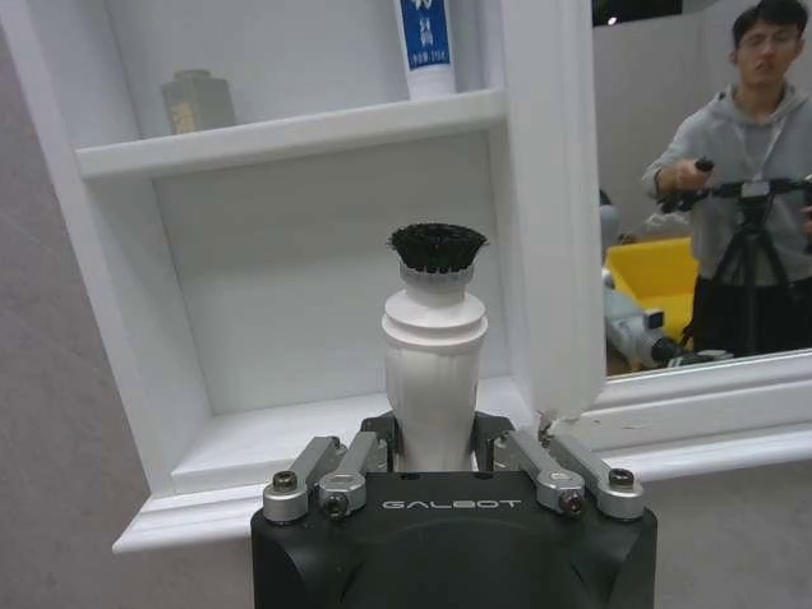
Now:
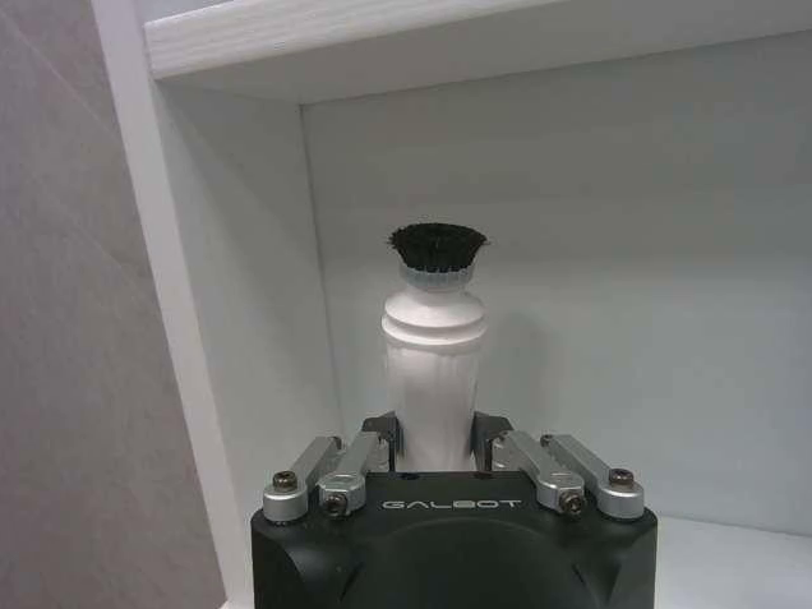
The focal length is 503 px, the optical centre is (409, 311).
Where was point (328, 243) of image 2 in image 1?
[182, 265]
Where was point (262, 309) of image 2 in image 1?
[152, 305]
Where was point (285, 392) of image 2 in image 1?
[170, 355]
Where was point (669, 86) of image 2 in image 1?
[359, 168]
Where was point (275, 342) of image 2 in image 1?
[161, 325]
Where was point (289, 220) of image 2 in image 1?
[158, 252]
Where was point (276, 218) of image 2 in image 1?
[151, 252]
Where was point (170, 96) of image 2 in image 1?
[96, 190]
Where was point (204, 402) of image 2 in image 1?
[130, 356]
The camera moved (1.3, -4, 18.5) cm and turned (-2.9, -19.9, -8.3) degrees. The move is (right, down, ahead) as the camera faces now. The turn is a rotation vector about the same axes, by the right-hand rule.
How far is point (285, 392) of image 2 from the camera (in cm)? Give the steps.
Same point in image 1: (170, 355)
Lens distortion: small
Corrected for the turn = (170, 355) rotated by (2.9, 19.9, 8.3) degrees = (359, 307)
Shift in y = 307 - 392 = -85 px
Pixels from centre = 307 - 311 = -4 px
Depth = (focal length * move down - pixels from centre * move ahead) / shift = (503 * (-4) - (-4) * 18.5) / (-85) = (-2012 - (-74)) / (-85) = -1938 / (-85) = 22.8 cm
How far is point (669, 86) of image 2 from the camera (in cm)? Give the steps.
Same point in image 1: (359, 168)
Lens distortion: small
Corrected for the turn = (359, 168) rotated by (2.9, 19.9, 8.3) degrees = (561, 142)
Shift in x = 561 - 669 = -108 px
Pixels from centre = 561 - 409 = 152 px
Depth = (focal length * move right - pixels from centre * move ahead) / shift = (503 * 1.3 - 152 * 18.5) / (-108) = (653.9 - 2812) / (-108) = -2158.1 / (-108) = 20.0 cm
